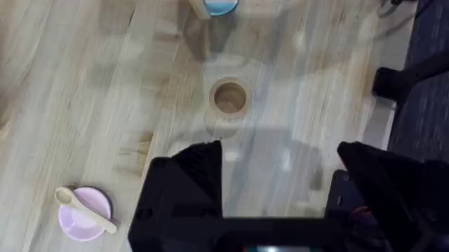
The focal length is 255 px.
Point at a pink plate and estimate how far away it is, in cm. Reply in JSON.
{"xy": [93, 224], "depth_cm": 38.5}
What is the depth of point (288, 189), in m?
0.389
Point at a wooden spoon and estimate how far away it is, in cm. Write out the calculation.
Position in the image: (86, 209)
Edges: (55, 188), (112, 233)
Size in pixels = sqrt((112 - 55)^2 + (233 - 188)^2) = 73 px
Actual size: about 10.7 cm
Depth = focal length * actual size / size in pixels = 255 * 10.7 / 73 = 37.4 cm
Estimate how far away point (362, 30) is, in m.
0.412
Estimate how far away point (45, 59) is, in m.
0.419
